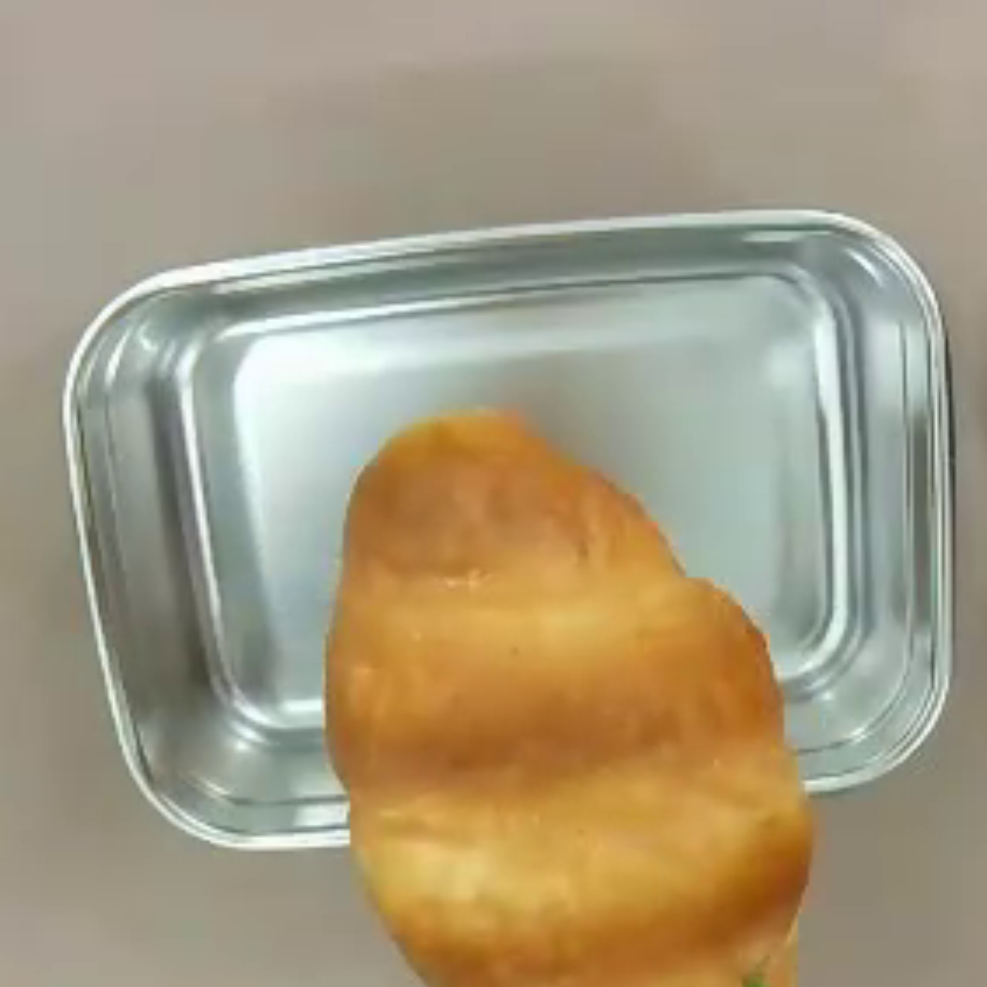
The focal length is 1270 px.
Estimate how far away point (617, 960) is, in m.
0.112
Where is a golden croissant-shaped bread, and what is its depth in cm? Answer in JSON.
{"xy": [582, 827], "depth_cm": 11.1}
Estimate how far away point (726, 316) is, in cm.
30.0
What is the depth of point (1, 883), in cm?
33.4
